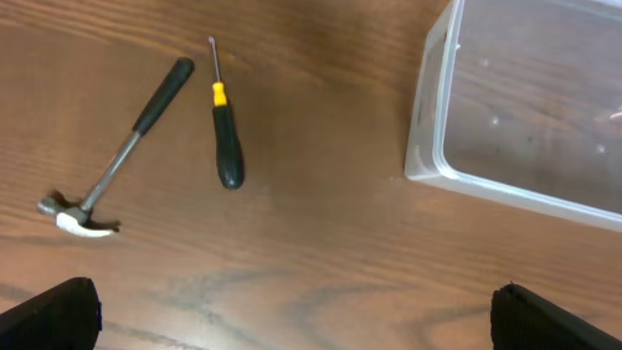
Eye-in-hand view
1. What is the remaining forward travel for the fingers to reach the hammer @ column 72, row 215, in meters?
~0.211 m
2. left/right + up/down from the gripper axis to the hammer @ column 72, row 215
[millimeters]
left: 188 mm / down: 117 mm
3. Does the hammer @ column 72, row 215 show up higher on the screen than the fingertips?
yes
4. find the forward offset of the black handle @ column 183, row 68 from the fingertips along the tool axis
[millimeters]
~305 mm
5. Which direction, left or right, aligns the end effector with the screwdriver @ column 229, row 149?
left
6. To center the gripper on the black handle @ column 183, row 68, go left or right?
left
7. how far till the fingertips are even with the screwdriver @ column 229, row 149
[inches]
~10.2 in
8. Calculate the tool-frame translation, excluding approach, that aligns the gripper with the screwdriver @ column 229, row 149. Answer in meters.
left: 0.061 m / down: 0.078 m
